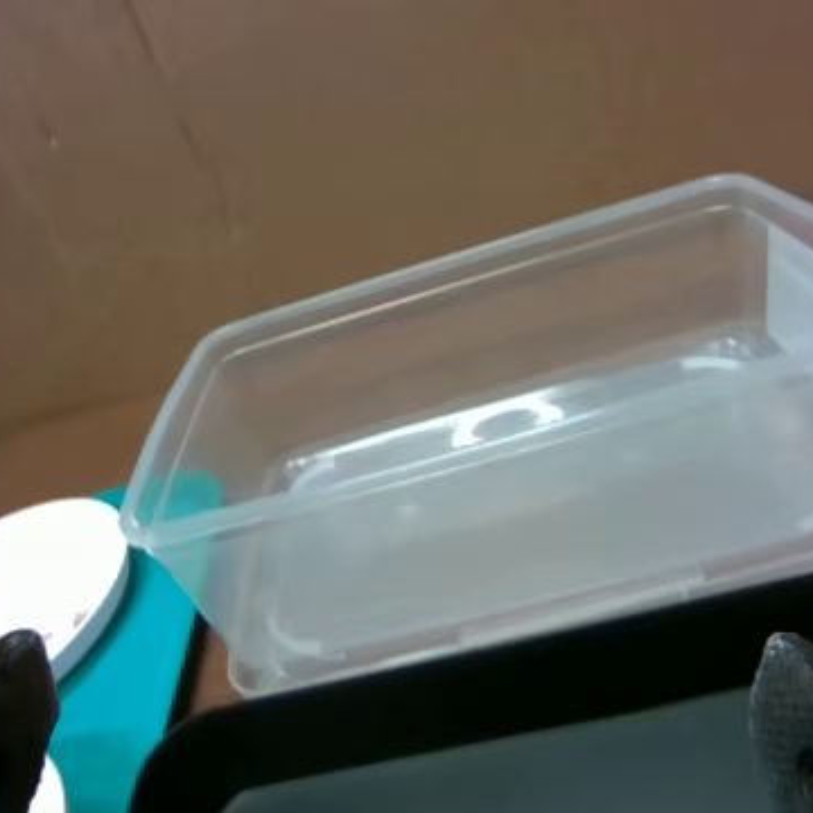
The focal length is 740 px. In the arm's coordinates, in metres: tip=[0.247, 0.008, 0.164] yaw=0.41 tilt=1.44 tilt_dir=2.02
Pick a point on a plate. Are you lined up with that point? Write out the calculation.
Plate: pixel (37, 579)
Where the gripper would land, going straight down: below the image
Offset right in the image ≈ -0.291 m
Offset up in the image ≈ 0.262 m
Image right, in the arm's axes = (cos(yaw), sin(yaw)) = (cos(0.41), sin(0.41)) = (0.917, 0.399)
Image up, in the arm's axes = (-sin(yaw), cos(yaw)) = (-0.399, 0.917)
Move = offset right * image right + offset up * image up = -0.291 * (0.917, 0.399) + 0.262 * (-0.399, 0.917) = (-0.371, 0.124) m
New position = tip + move = (0.247, 0.008) + (-0.371, 0.124) = (-0.124, 0.132) m
Length of the move = sqrt((-0.371)^2 + 0.124^2) = 0.391 m
Lined up (within 0.02 m)? 0.391 >= 0.02, so no
